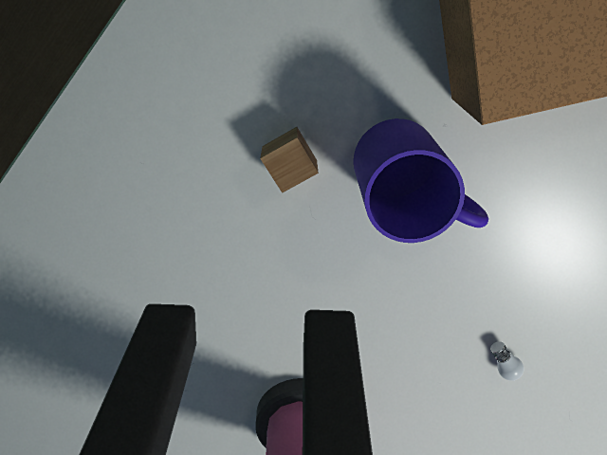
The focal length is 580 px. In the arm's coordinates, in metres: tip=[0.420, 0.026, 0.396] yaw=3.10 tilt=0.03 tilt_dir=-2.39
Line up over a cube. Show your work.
Cube: at (289, 159)
Going straight down, the gripper lands at: (279, 79)
Gap right in the image ≈ 0.009 m
Gap up in the image ≈ -0.053 m
Image right, in the arm's axes = (cos(yaw), sin(yaw)) = (cos(3.10), sin(3.10)) = (-0.999, 0.042)
Image up, in the arm's axes = (-sin(yaw), cos(yaw)) = (-0.042, -0.999)
Move = gap right × image right + gap up × image up = 0.009 × (-0.999, 0.042) + (-0.053) × (-0.042, -0.999) = (-0.007, 0.053) m
Goal = tip + move = (0.420, 0.026) + (-0.007, 0.053) = (0.413, 0.079) m
Distance to move = √((-0.007)² + 0.053²) = 0.053 m
Lined up already (within 0.02 m)? 0.053 ≥ 0.02, so no
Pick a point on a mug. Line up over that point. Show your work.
Mug: at (411, 183)
Going straight down, the gripper lands at: (279, 79)
Gap right in the image ≈ 0.108 m
Gap up in the image ≈ -0.079 m
Image right, in the arm's axes = (cos(yaw), sin(yaw)) = (cos(3.10), sin(3.10)) = (-0.999, 0.042)
Image up, in the arm's axes = (-sin(yaw), cos(yaw)) = (-0.042, -0.999)
Move = gap right × image right + gap up × image up = 0.108 × (-0.999, 0.042) + (-0.079) × (-0.042, -0.999) = (-0.105, 0.083) m
Goal = tip + move = (0.420, 0.026) + (-0.105, 0.083) = (0.315, 0.109) m
Distance to move = √((-0.105)² + 0.083²) = 0.134 m
Lined up already (within 0.02 m)? 0.134 ≥ 0.02, so no
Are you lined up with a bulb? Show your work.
Bulb: at (506, 362)
Going straight down, the gripper lands at: (279, 79)
Gap right in the image ≈ 0.213 m
Gap up in the image ≈ -0.243 m
Image right, in the arm's axes = (cos(yaw), sin(yaw)) = (cos(3.10), sin(3.10)) = (-0.999, 0.042)
Image up, in the arm's axes = (-sin(yaw), cos(yaw)) = (-0.042, -0.999)
Move = gap right × image right + gap up × image up = 0.213 × (-0.999, 0.042) + (-0.243) × (-0.042, -0.999) = (-0.203, 0.252) m
Goal = tip + move = (0.420, 0.026) + (-0.203, 0.252) = (0.217, 0.278) m
Distance to move = √((-0.203)² + 0.252²) = 0.324 m
Lined up (within 0.02 m)? 0.324 ≥ 0.02, so no
